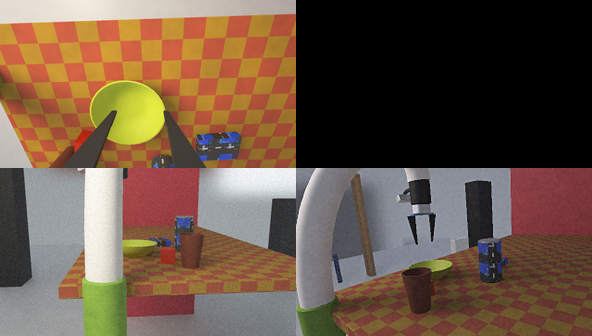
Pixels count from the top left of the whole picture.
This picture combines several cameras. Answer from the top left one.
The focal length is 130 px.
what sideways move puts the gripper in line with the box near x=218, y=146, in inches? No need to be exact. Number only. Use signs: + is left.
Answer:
-7
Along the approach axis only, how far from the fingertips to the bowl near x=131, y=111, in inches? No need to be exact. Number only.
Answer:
4
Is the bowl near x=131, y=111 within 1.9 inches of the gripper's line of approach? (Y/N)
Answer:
N.
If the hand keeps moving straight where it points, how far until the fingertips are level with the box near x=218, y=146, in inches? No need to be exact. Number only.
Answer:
3
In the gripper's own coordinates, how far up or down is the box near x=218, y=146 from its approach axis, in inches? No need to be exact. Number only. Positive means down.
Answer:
+6
